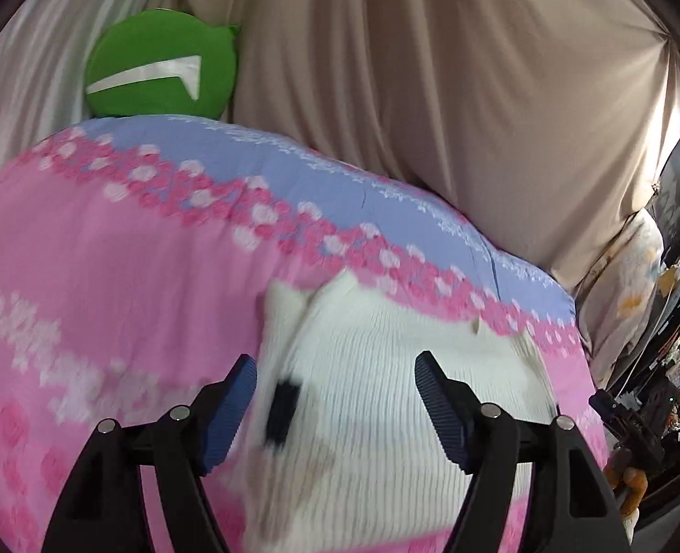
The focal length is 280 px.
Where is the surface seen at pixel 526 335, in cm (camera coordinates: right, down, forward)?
(28.9, 8.8, 35.9)

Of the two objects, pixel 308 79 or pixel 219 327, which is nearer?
pixel 219 327

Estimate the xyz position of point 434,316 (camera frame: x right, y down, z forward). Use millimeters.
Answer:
(120, 50, 341)

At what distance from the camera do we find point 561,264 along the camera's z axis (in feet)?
2.05

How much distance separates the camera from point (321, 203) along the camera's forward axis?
1.257 feet

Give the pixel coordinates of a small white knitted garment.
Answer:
[380,395]

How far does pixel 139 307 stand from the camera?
17.8 centimetres

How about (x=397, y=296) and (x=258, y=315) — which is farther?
(x=397, y=296)

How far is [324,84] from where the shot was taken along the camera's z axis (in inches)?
18.22

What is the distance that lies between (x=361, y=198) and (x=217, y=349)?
1.076 feet

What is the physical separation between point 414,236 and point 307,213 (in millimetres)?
189

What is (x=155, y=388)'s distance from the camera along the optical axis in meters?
0.15

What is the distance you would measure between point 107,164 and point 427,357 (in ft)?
1.33

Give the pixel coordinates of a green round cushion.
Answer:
(162,68)

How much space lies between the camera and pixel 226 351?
0.19m

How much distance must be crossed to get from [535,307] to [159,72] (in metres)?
0.91

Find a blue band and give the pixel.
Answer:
[244, 154]

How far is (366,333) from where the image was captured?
247 mm

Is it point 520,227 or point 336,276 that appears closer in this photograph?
point 336,276

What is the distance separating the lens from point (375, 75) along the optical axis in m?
0.45

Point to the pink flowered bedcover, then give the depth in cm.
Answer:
[108, 281], 17.4 cm
